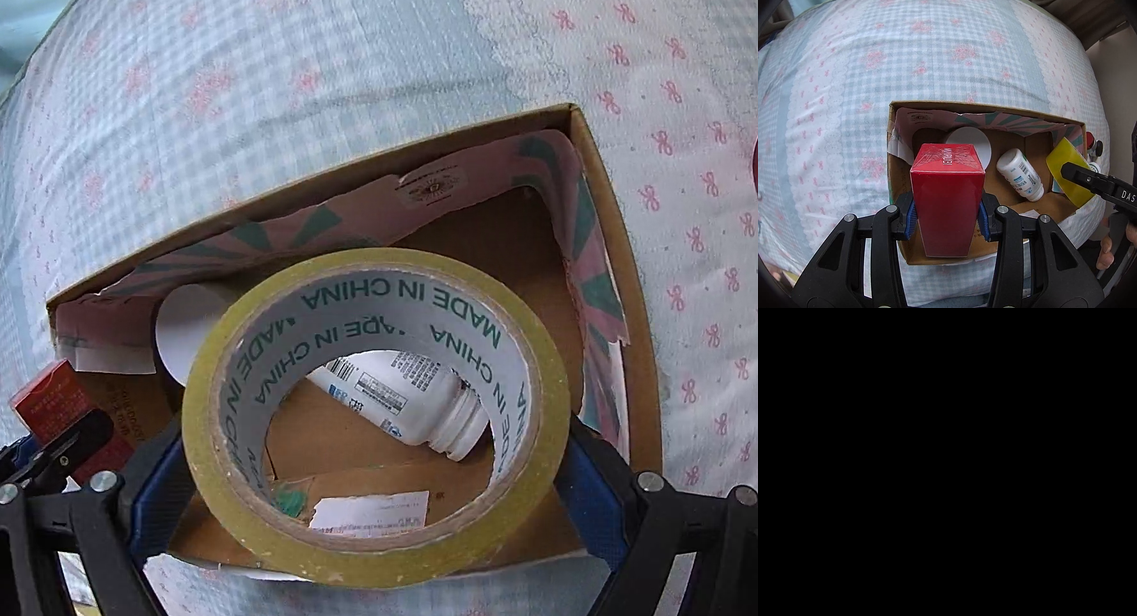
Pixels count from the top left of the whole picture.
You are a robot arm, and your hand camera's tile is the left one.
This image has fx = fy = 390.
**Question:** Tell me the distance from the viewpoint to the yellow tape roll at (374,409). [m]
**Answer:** 0.189 m.

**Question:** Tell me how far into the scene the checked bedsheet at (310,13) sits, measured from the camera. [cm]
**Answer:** About 21.4 cm from the camera.

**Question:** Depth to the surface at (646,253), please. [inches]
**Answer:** Depth: 7.1 in.

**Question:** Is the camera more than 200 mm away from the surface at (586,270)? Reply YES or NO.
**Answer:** NO

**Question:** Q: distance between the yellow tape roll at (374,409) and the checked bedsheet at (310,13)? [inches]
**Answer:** Just about 10.3 in.

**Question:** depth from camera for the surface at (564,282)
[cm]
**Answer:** 19.3 cm or so.

